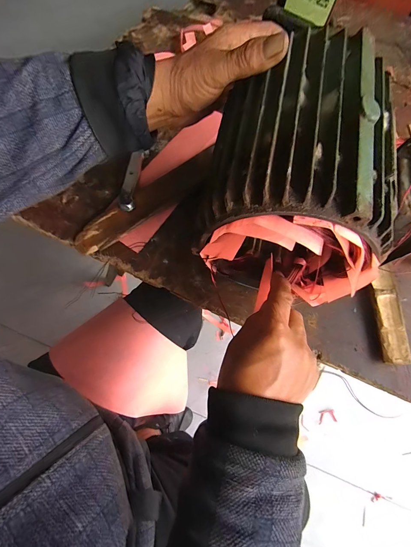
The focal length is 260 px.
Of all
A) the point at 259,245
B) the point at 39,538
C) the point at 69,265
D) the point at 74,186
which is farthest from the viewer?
the point at 69,265

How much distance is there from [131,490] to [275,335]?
30.3 cm

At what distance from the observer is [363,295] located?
1.127ft

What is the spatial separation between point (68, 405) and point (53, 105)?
10.84 inches

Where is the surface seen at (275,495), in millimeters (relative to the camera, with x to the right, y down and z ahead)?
(54, 175, 185)

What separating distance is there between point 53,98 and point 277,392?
0.328 m

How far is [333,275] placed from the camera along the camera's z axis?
0.911 ft

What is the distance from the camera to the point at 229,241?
23.4 centimetres

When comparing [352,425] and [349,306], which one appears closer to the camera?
[349,306]

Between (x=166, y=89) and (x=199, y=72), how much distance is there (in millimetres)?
37

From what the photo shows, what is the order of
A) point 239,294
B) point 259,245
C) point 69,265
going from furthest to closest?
point 69,265, point 239,294, point 259,245

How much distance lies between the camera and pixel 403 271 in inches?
14.20

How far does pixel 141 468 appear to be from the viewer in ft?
1.136

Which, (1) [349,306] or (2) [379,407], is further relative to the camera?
(2) [379,407]

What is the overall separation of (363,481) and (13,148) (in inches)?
46.20

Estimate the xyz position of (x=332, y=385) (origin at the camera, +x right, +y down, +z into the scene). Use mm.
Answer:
(431, 390, 841)

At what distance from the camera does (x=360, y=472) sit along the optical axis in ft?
2.576

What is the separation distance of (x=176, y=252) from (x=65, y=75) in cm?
20.8

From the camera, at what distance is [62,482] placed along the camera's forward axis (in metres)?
0.189

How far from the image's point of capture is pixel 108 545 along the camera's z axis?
171 millimetres

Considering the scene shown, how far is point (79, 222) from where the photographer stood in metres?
0.386

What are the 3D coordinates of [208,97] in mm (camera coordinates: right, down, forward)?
(3, -176, 288)

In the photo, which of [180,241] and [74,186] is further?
[74,186]
